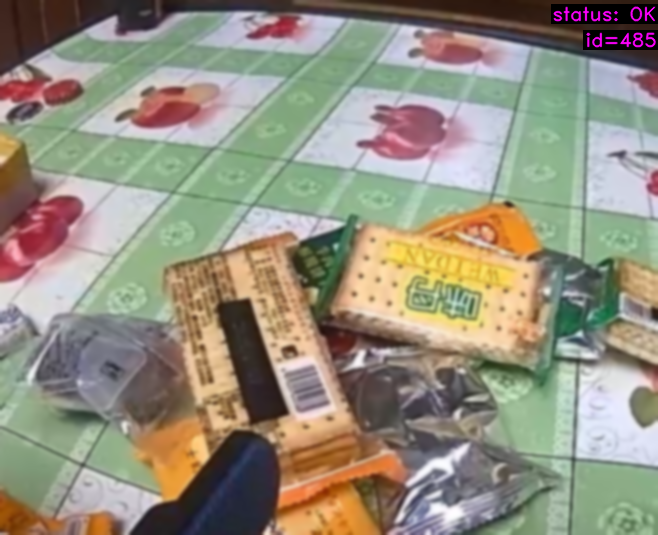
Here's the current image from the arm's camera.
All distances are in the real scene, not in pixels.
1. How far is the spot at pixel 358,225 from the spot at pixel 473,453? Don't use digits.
twelve centimetres
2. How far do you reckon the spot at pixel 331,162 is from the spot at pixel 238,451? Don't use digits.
thirty-four centimetres
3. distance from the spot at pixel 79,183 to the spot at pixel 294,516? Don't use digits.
thirty-one centimetres
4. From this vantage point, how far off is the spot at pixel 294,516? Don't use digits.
twenty-one centimetres
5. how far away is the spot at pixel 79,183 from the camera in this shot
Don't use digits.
forty-two centimetres
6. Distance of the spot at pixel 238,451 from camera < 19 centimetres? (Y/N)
Y
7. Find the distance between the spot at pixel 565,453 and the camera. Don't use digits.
twenty-four centimetres
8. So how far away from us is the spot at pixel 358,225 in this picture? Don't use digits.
twenty-nine centimetres
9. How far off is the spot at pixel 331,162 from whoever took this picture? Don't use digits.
forty-three centimetres
